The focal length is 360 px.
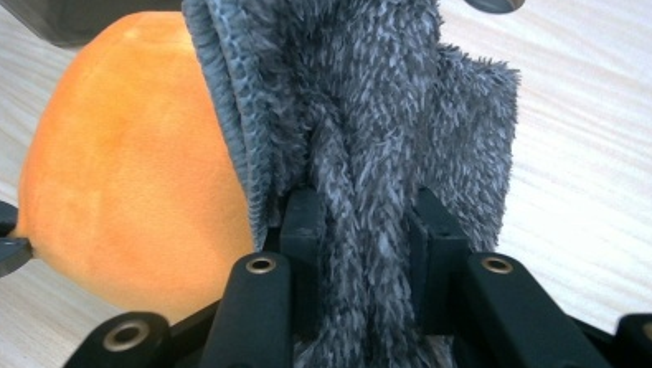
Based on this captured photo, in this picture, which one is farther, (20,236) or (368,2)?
(20,236)

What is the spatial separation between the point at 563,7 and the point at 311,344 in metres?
0.301

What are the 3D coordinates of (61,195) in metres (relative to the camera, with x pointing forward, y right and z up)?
(0.091, -0.068, -0.003)

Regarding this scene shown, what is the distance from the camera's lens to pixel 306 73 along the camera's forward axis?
91 millimetres

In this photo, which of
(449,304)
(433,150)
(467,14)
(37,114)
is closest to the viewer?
(449,304)

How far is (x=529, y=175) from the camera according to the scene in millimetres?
207

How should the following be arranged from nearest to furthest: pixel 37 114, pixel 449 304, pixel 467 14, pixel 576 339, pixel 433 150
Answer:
1. pixel 576 339
2. pixel 449 304
3. pixel 433 150
4. pixel 37 114
5. pixel 467 14

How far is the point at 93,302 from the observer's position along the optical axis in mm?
177

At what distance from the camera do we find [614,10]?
257 millimetres

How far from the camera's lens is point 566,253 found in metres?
0.189

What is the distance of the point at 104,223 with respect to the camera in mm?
91

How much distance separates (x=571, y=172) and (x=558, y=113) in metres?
0.041

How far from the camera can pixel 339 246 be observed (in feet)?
0.278

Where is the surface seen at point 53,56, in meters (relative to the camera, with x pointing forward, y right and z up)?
(0.246, -0.189, 0.088)

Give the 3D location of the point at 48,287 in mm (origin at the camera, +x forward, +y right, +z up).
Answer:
(181, -141, -53)

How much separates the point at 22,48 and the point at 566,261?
370mm

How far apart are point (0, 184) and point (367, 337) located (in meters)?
0.235

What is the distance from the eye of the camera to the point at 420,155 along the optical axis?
0.097 meters

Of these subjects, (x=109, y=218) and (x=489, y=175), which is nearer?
(x=109, y=218)

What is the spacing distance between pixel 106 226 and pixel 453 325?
0.087 metres

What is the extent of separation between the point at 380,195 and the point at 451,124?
0.044m

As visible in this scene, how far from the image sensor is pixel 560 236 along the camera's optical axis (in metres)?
0.192

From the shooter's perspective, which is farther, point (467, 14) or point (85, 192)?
point (467, 14)
